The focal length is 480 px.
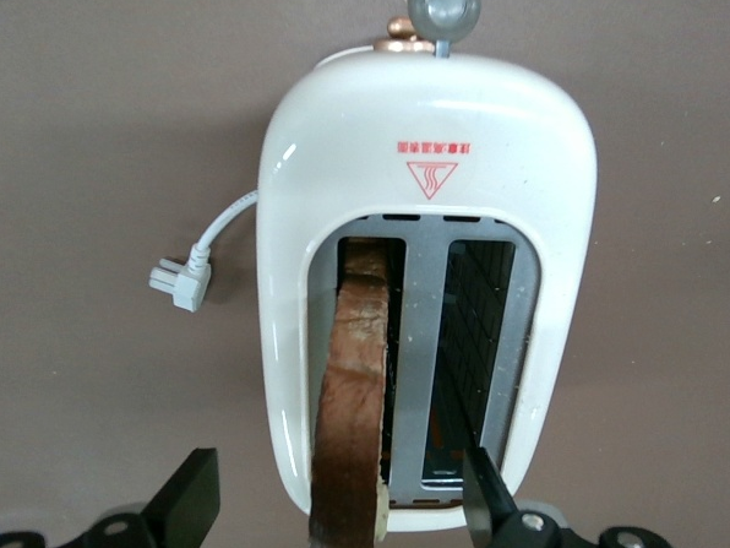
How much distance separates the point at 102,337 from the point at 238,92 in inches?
8.57

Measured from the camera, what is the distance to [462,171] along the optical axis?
0.524 feet

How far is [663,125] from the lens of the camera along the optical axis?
31.4cm

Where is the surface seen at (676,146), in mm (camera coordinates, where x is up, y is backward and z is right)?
(87, -320, 213)

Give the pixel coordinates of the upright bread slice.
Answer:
(353, 402)

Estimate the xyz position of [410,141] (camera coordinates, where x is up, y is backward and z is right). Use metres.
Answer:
(0.043, -0.155, 0.015)

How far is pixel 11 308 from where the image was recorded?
0.357 m

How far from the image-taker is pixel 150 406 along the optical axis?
0.398 meters

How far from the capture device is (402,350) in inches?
7.70

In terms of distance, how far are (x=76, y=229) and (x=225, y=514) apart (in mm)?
298

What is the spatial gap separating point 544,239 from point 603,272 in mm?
220

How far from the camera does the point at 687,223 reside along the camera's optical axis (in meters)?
0.343

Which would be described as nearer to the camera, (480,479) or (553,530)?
(553,530)

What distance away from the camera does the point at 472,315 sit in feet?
0.674

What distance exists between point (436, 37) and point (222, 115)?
0.186m

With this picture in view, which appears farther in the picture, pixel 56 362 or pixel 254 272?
pixel 56 362

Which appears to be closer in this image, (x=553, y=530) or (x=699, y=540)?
(x=553, y=530)

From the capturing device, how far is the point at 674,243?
34.9cm
